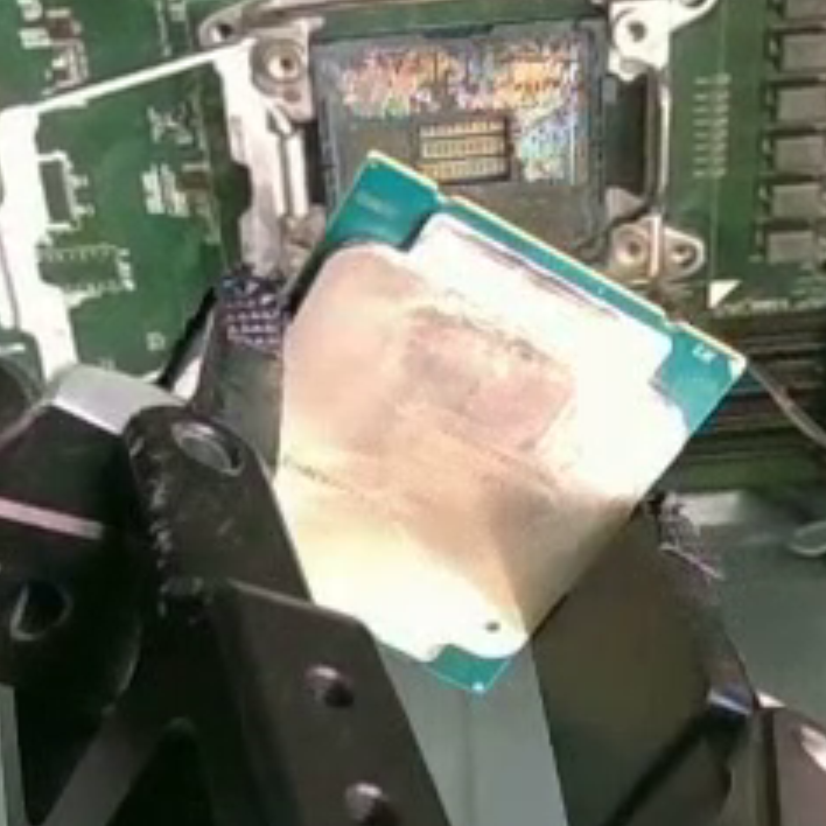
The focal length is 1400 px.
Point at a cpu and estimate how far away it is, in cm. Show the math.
Position in the image: (477, 428)
Opposite edges: (281, 339), (617, 527)
Size in the image = √((617 − 281)² + (527 − 339)²) = 385 px
Actual size ≈ 4.1 cm
Depth = focal length × actual size / size in the image = 1400 × 4.1 / 385 = 14.9 cm
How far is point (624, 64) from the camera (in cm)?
27.8
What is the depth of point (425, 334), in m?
0.137
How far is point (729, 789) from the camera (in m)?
0.114
